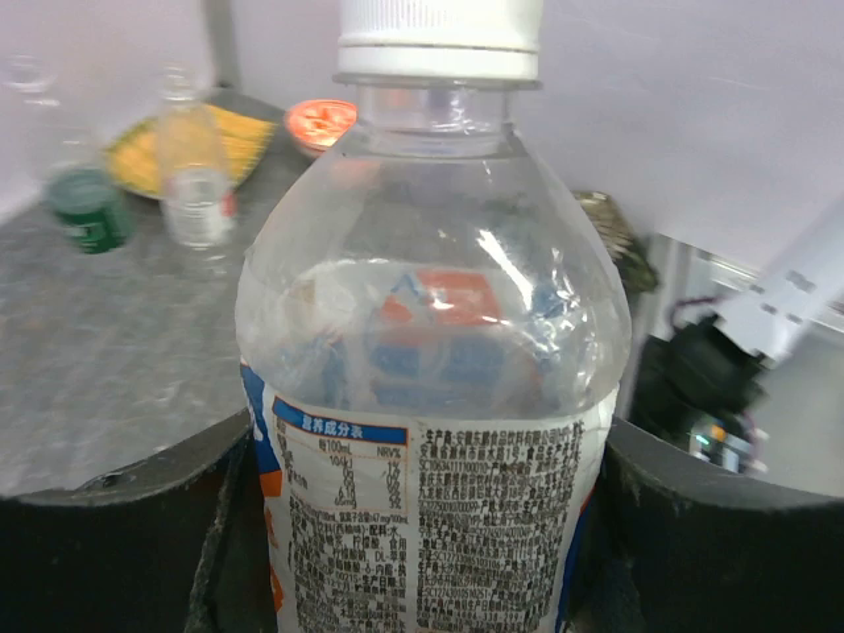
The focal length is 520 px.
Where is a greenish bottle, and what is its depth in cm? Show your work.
Pixel: (87, 212)
Edge pixels: (31, 168), (93, 139)
Apparent size = √((93 − 31)² + (168 − 139)²) = 68 px
True size ≈ 5.7 cm
Distance from the camera = focal length × true size ÷ apparent size = 520 × 5.7 ÷ 68 = 43.6 cm
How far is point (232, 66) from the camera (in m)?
0.830
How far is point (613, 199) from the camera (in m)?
0.744
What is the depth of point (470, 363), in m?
0.069
